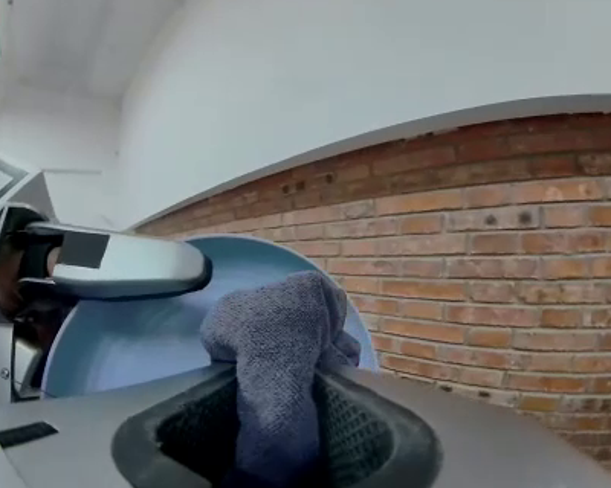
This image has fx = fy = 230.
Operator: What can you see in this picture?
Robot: A dark grey-blue cloth is held in a gripper in front of a round blue dish, with a brick wall and a white surface behind.
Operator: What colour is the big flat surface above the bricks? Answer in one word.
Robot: White
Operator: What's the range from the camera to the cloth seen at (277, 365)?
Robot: 8.5 cm
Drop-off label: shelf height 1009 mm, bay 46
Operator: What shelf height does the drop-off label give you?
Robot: 1009 mm
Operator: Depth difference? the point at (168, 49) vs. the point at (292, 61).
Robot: 68.7 cm
